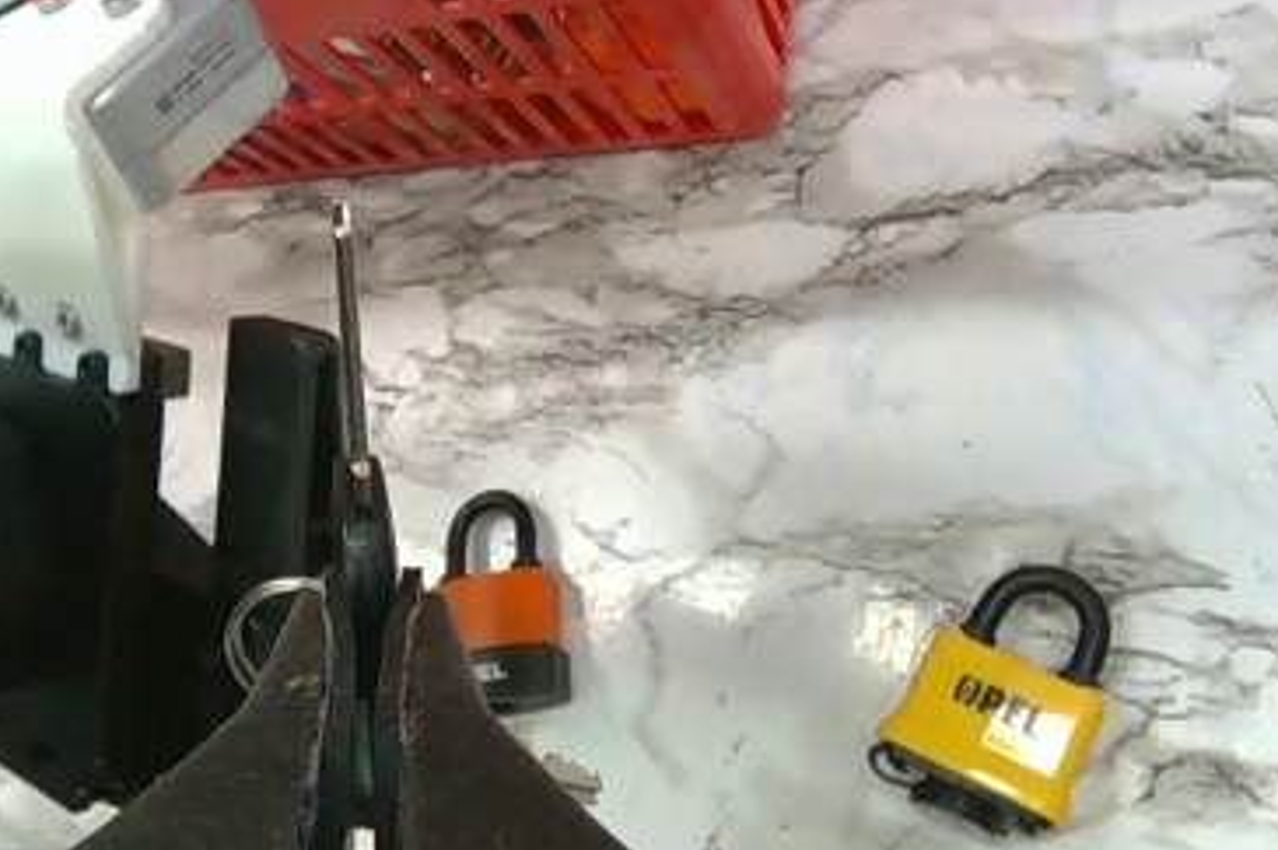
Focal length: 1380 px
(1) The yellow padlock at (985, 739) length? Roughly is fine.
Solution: Around 7 centimeters long.
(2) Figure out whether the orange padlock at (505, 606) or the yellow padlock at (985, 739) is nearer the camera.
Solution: The yellow padlock is closer to the camera.
